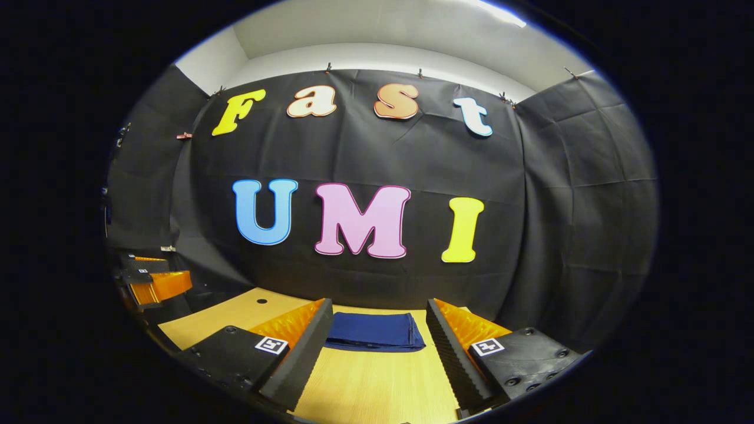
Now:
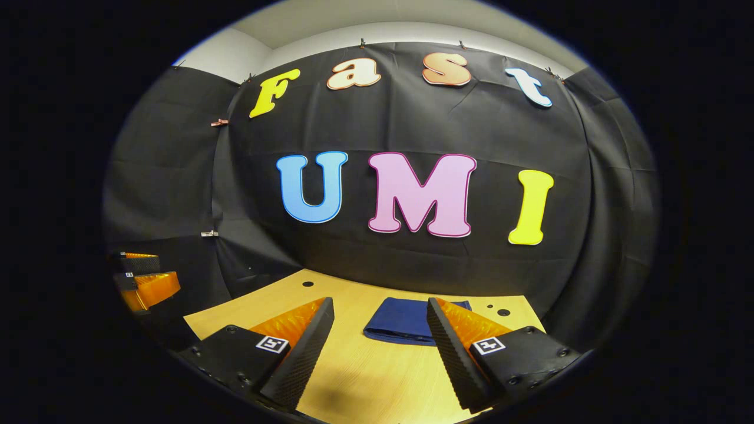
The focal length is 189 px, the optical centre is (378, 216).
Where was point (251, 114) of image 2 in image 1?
[213, 132]
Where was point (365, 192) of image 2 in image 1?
[312, 218]
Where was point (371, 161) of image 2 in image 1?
[318, 191]
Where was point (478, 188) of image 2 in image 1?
[412, 215]
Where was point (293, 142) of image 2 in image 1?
[249, 167]
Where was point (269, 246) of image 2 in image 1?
[223, 265]
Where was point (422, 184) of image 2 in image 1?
[362, 212]
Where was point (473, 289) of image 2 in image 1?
[414, 303]
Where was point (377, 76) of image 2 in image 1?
[333, 107]
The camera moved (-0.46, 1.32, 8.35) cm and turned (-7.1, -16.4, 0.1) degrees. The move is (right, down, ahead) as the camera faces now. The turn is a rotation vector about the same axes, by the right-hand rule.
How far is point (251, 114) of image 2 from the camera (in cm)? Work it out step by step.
In image 1: (213, 132)
Lens distortion: too large to triangulate
Depth ≈ 73.7 cm
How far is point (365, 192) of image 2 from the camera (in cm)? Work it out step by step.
In image 1: (312, 218)
Lens distortion: small
With the camera's turn undone = (312, 218) rotated by (7.1, 16.4, -0.1) degrees = (368, 195)
Parallax in x = 368 − 365 = 3 px, too small to triangulate
Depth ≈ 64.2 cm
